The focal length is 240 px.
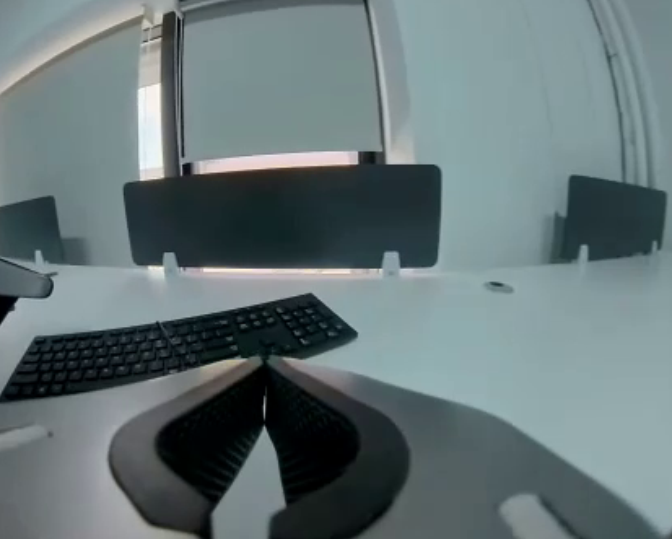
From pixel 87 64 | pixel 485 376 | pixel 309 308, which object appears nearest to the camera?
pixel 485 376

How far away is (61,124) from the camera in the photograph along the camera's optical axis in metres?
0.48

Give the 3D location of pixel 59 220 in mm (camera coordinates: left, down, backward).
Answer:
(1124, -169, -597)

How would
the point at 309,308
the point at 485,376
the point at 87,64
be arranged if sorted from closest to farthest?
the point at 485,376 → the point at 309,308 → the point at 87,64

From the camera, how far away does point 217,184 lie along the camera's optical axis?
476mm

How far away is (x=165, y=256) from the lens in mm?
519

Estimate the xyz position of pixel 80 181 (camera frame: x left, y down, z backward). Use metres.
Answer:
(0.953, -0.315, -0.572)

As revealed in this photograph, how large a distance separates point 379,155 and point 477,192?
0.33 metres

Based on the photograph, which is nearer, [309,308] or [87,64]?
[309,308]

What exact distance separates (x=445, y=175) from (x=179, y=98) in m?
0.88

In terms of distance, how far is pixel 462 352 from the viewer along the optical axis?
1.028 feet

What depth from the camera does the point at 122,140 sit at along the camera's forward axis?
562 millimetres

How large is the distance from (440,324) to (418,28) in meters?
0.71

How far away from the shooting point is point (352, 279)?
55.2 centimetres

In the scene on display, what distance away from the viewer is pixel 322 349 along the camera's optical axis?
0.31 m

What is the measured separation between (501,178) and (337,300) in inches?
22.67

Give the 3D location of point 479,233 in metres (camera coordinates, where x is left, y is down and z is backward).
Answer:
(-0.397, -0.089, -0.656)

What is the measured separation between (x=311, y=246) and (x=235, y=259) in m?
0.18

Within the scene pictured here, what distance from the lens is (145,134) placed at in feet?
2.03

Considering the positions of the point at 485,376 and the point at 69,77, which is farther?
the point at 69,77

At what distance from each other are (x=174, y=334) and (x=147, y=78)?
3.247 ft

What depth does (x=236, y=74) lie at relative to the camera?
60.7 centimetres

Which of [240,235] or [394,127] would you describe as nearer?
[240,235]
